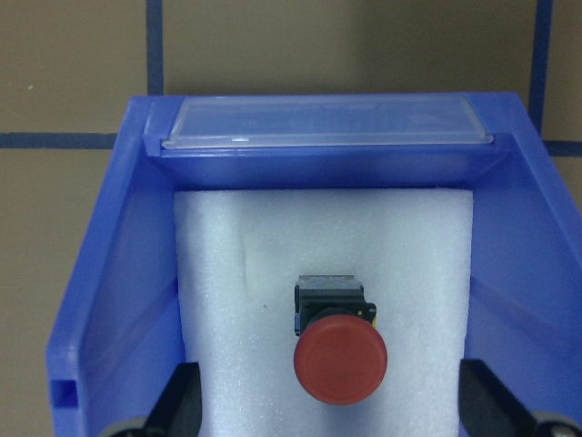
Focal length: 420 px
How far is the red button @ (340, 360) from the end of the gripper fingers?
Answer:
12 millimeters
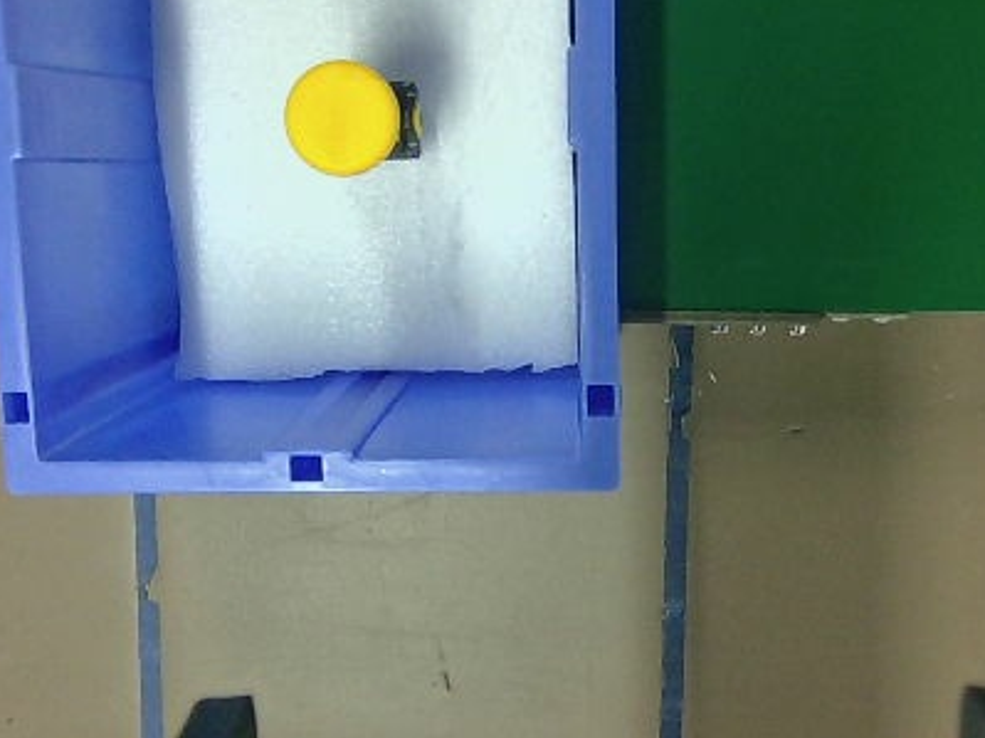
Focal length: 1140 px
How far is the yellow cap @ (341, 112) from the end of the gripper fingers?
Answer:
260 millimeters
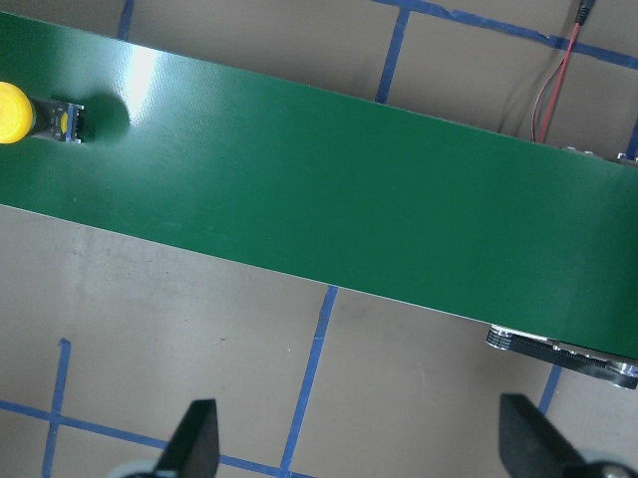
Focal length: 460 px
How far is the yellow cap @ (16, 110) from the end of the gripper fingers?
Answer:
293 millimeters
